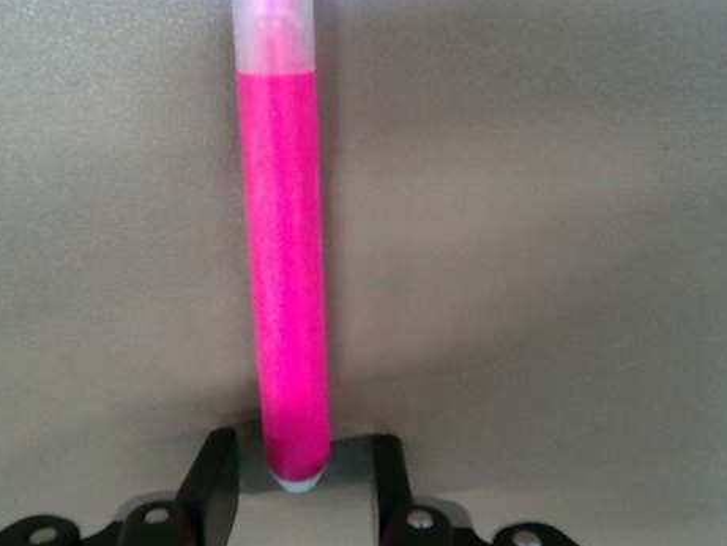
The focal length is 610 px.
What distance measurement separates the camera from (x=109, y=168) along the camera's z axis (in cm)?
12.9

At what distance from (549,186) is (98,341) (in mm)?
110

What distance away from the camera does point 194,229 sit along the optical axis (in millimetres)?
134

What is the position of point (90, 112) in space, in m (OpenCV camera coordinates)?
(-0.057, -0.034, 0.125)

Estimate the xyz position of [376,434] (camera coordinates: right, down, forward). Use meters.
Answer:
(0.003, 0.041, 0.155)

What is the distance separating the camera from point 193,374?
14.8cm

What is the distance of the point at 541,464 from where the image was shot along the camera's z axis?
0.521ft

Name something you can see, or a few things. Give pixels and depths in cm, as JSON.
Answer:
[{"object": "pen", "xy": [279, 292], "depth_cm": 12.8}]

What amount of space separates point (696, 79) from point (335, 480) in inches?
4.93

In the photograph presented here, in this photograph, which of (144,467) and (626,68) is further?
(144,467)

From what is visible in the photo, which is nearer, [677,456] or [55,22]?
[55,22]

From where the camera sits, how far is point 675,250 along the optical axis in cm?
13.7

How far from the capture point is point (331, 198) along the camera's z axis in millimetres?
132

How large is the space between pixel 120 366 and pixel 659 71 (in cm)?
13.7

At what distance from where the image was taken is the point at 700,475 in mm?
160

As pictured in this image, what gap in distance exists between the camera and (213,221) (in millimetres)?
134

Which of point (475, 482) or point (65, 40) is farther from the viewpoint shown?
point (475, 482)

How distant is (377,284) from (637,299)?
0.196ft
